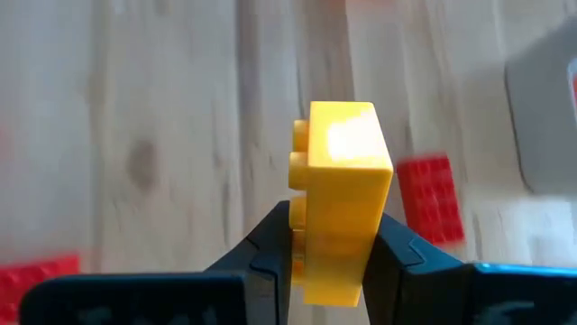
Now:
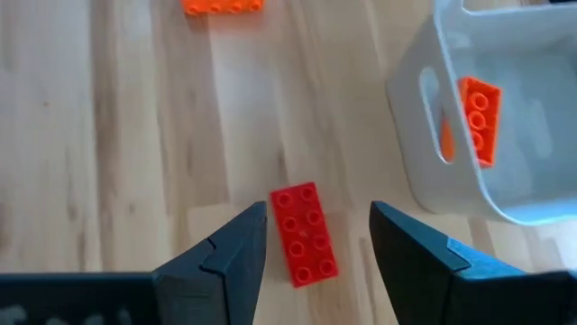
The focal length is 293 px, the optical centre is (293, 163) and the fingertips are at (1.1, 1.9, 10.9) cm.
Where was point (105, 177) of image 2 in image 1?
[247, 130]
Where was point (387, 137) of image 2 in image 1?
[502, 121]
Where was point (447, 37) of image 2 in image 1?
out of view
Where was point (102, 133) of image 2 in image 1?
[245, 87]
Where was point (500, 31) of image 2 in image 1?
out of view
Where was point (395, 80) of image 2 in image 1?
[521, 70]
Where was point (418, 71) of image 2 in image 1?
[565, 65]
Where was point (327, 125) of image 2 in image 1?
[450, 103]
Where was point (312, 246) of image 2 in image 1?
[443, 212]
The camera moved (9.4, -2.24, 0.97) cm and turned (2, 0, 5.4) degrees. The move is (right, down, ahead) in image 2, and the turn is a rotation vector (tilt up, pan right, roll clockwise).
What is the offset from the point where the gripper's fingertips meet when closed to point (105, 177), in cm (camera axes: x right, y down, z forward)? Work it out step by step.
Same point in image 1: (247, 130)
Lens distortion: small
Corrected for the turn = (247, 130) rotated by (-2, 0, -5.4) degrees = (245, 145)
Shift in x = 245 − 105 = 140 px
Pixels from centre = 245 − 293 = -48 px
Depth = (focal length × move right − pixels from centre × move ahead) ÷ shift = (293 × 9.4 − (-48) × 0.97) ÷ 140 = (2754.2 − (-46.56)) ÷ 140 = 2800.76 ÷ 140 = 20.0 cm
Right of the camera ≈ -13.0 cm
Down from the camera ≈ 1.0 cm
Offset = (right, down, depth) − fingertips = (-13.0, 1.0, 20.0) − (1.1, 1.9, 10.9) = (-14.1, -0.9, 9.1) cm
Between the fingers? no
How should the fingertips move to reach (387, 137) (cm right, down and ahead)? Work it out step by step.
Same point in image 1: (502, 121)
Lens distortion: small
Corrected for the turn = (502, 121) rotated by (-2, 0, -5.4) degrees = (496, 112)
Shift in x = 496 − 387 = 109 px
Pixels from centre = 496 − 293 = 203 px
Depth = (focal length × move right − pixels from centre × move ahead) ÷ shift = (293 × 9.4 − 203 × 0.97) ÷ 109 = (2754.2 − 196.91) ÷ 109 = 2557.29 ÷ 109 = 23.5 cm
Right of the camera = (x − centre x) × depth ÷ focal length = (387 − 293) × 23.5 ÷ 293 = 7.5 cm
Down from the camera = (y − centre y) × depth ÷ focal length = (137 − 163) × 23.5 ÷ 293 = -2.1 cm
Offset = (right, down, depth) − fingertips = (7.5, -2.1, 23.5) − (1.1, 1.9, 10.9) = (6.4, -4.0, 12.6) cm
Between the fingers? no
